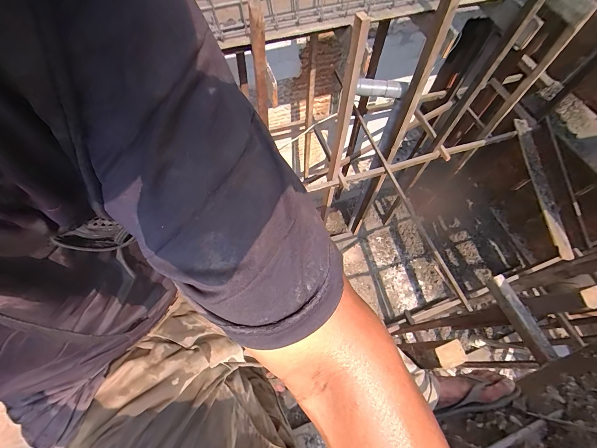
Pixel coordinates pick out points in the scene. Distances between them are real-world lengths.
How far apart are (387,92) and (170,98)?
6.900 ft

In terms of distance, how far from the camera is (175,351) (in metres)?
0.34

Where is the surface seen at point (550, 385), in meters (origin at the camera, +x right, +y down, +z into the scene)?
(0.624, 0.401, 0.690)

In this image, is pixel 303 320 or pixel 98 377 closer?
pixel 303 320

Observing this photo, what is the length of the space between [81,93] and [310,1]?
1655 mm

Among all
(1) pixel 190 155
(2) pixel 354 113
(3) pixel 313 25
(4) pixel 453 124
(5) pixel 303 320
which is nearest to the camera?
(1) pixel 190 155

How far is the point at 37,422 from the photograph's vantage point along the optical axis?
0.30m

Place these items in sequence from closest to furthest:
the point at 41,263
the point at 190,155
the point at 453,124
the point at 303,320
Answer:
1. the point at 190,155
2. the point at 303,320
3. the point at 41,263
4. the point at 453,124

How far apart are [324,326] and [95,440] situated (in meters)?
0.34

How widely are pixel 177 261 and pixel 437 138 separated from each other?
2749mm

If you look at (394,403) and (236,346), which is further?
(236,346)

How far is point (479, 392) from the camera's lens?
0.72 metres

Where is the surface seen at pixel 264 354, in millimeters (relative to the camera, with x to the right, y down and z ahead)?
(-19, 72, 154)

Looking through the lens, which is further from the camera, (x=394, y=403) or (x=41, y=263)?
(x=41, y=263)

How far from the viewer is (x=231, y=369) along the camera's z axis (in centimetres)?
38.8

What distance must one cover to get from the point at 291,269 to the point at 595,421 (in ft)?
2.66

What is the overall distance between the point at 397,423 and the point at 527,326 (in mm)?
999

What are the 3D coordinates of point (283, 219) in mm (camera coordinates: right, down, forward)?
(-7, -2, 141)

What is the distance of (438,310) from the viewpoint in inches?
82.52

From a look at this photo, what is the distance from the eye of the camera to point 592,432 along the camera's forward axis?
1.752 ft

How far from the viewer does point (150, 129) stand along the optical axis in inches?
4.21

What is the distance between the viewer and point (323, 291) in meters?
0.15

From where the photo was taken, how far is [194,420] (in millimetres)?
329
